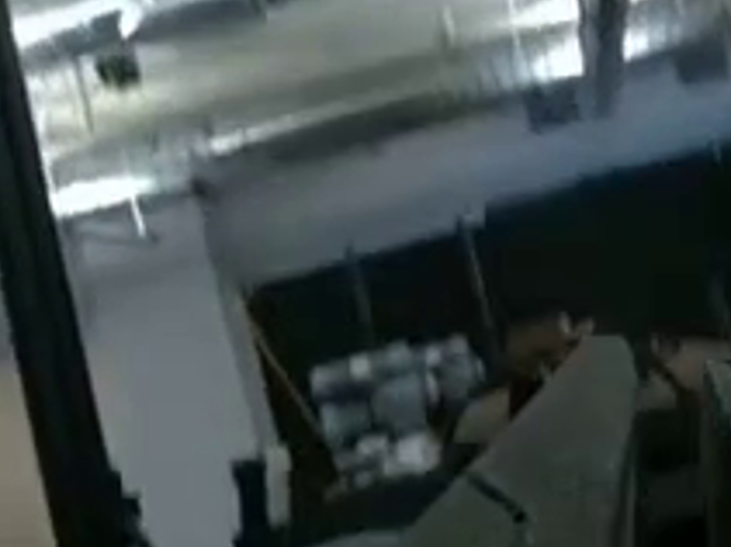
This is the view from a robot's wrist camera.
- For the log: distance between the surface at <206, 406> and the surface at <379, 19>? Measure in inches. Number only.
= 65.9
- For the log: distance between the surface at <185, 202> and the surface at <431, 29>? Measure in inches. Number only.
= 50.0
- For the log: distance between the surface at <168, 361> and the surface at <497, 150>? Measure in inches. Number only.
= 61.9
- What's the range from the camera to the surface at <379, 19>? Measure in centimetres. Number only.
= 429.3
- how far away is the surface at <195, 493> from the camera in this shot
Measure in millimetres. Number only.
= 4565
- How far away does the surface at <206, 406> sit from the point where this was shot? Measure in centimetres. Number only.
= 461.8
